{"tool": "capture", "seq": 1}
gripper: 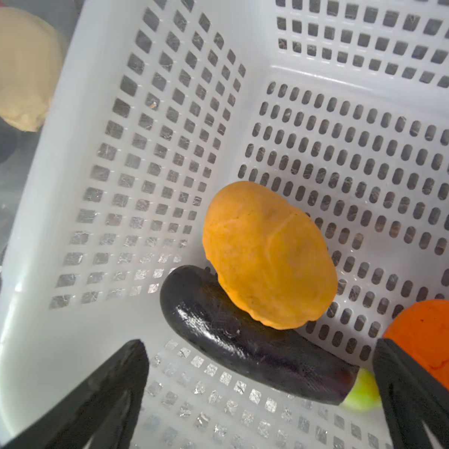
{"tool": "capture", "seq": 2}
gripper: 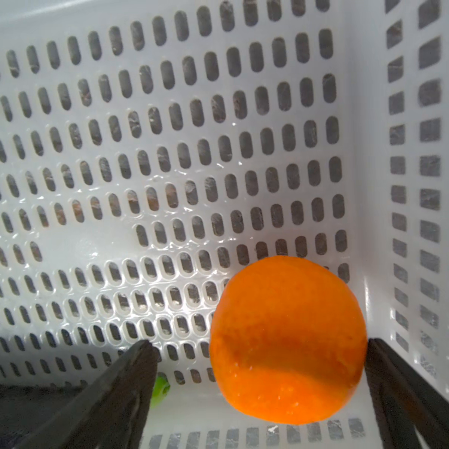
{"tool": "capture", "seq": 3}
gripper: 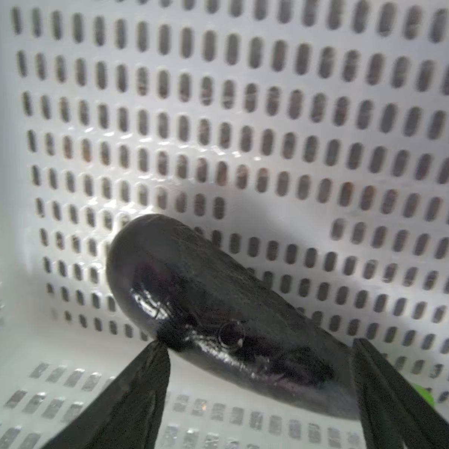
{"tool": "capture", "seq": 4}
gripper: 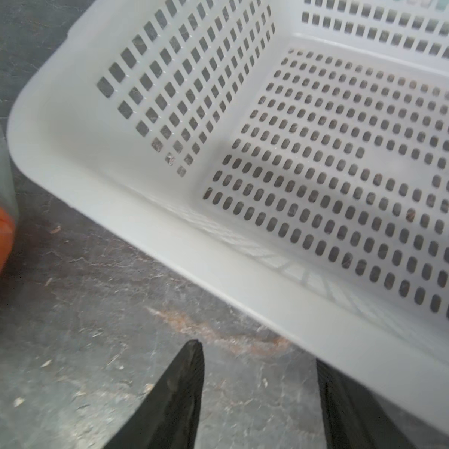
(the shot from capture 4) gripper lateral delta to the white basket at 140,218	Left: 0.04 meters
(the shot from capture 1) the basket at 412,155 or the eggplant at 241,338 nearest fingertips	The eggplant
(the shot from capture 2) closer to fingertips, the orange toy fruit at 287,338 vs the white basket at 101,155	The orange toy fruit
